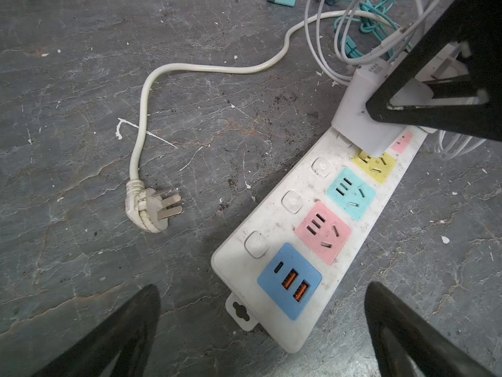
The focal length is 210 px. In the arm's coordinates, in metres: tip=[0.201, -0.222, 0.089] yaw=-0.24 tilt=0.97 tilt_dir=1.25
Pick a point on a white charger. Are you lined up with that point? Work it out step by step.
White charger: pixel (361, 109)
Where the gripper would land if lowered vertically: (252, 300)
Offset right in the picture ≈ 0.075 m
Offset up in the picture ≈ 0.116 m
Picture right, in the arm's axes = (cos(yaw), sin(yaw)) = (cos(-0.24), sin(-0.24)) = (0.971, -0.238)
Picture up, in the arm's axes = (-sin(yaw), cos(yaw)) = (0.238, 0.971)
Move = offset right · picture right + offset up · picture up = 0.075 · (0.971, -0.238) + 0.116 · (0.238, 0.971) = (0.100, 0.095) m
New position = tip + move = (0.201, -0.222) + (0.100, 0.095) = (0.301, -0.127) m
Length of the move = √(0.100² + 0.095²) = 0.138 m
Lined up (within 0.02 m)? 0.138 ≥ 0.02, so no
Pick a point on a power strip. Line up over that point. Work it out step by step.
Power strip: pixel (307, 185)
Where the gripper would land if lowered vertically: (252, 300)
Offset right in the picture ≈ 0.044 m
Offset up in the picture ≈ 0.078 m
Picture right, in the arm's axes = (cos(yaw), sin(yaw)) = (cos(-0.24), sin(-0.24)) = (0.971, -0.238)
Picture up, in the arm's axes = (-sin(yaw), cos(yaw)) = (0.238, 0.971)
Move = offset right · picture right + offset up · picture up = 0.044 · (0.971, -0.238) + 0.078 · (0.238, 0.971) = (0.061, 0.065) m
New position = tip + move = (0.201, -0.222) + (0.061, 0.065) = (0.262, -0.157) m
Length of the move = √(0.061² + 0.065²) = 0.089 m
Lined up before moving (within 0.02 m)? 0.089 ≥ 0.02, so no
